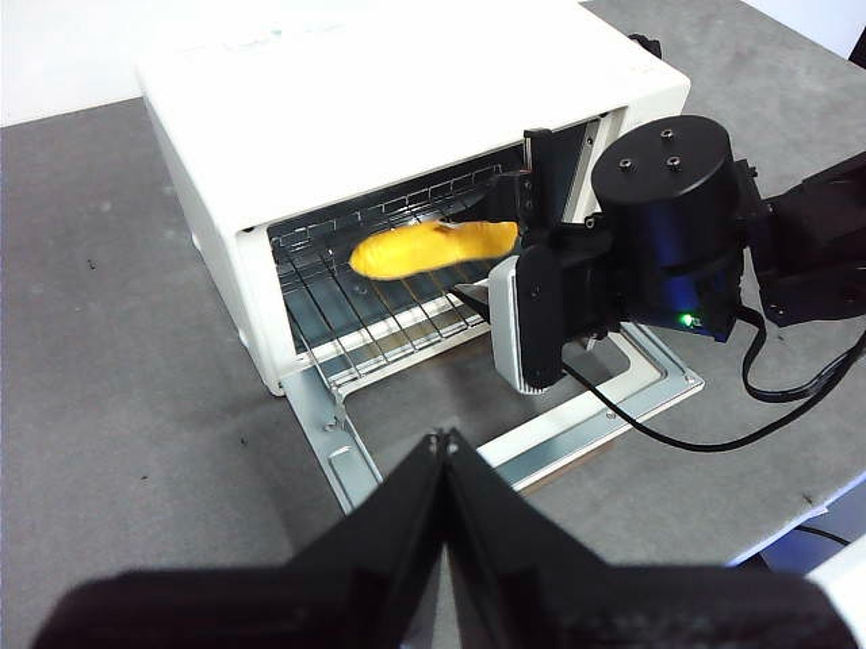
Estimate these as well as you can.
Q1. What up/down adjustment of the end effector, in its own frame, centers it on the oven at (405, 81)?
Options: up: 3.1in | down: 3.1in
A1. up: 3.1in

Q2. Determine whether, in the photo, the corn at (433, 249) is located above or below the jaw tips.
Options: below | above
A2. above

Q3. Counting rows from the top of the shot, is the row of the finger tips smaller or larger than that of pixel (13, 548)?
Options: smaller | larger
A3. smaller

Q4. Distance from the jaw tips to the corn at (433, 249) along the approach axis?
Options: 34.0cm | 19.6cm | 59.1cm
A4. 34.0cm

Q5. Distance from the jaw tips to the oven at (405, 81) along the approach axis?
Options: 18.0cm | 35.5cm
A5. 35.5cm

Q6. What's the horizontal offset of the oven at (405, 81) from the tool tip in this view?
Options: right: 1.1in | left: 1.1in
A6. left: 1.1in

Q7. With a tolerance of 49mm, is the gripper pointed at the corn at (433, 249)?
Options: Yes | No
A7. Yes

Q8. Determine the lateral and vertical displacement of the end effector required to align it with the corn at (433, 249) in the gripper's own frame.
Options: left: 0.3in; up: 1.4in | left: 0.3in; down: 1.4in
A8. left: 0.3in; down: 1.4in

